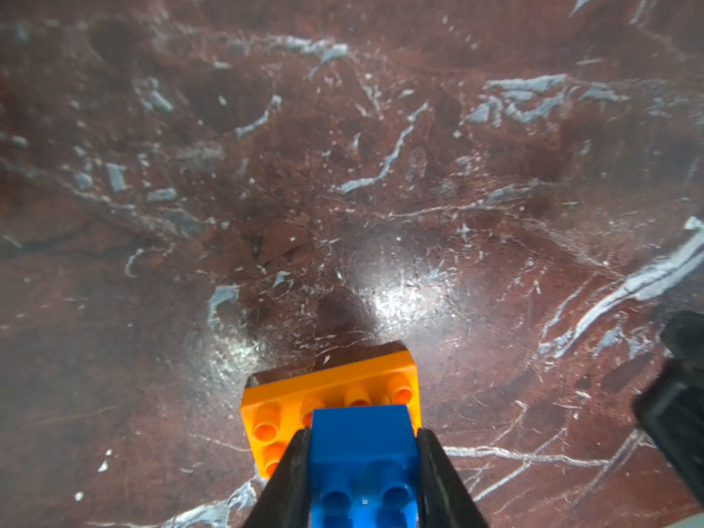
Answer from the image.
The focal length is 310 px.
Could you tell me how far apart the spot at (306, 302) and the spot at (28, 251) really are? Give it in m. No need to be exact. Return JSON.
=> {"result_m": 0.08}
How much farther than the spot at (28, 251) is the spot at (597, 431) from the camera? Give it in m. No need to be exact. Return JSON.
=> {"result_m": 0.06}
Measured from the camera, is the spot at (395, 33) farther than the spot at (650, 349)? Return JSON.
=> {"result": false}
